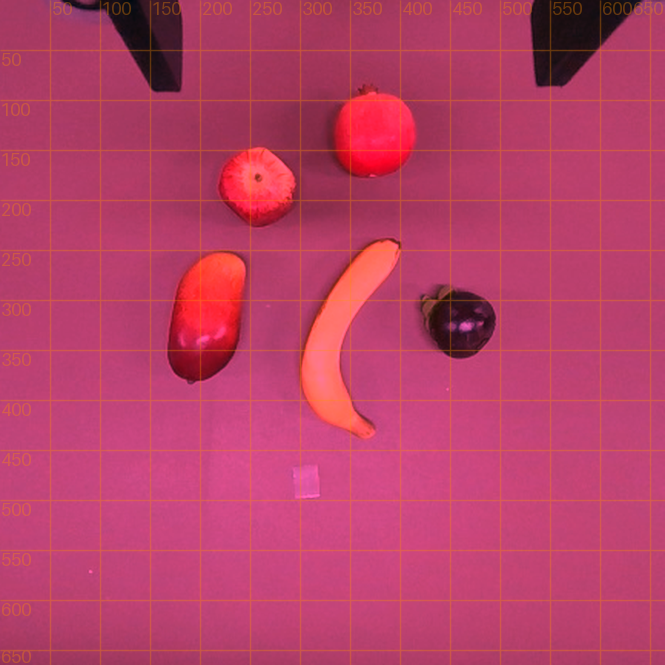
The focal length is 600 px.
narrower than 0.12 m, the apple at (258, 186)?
Yes.
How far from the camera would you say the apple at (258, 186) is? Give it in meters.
Around 0.533 m.
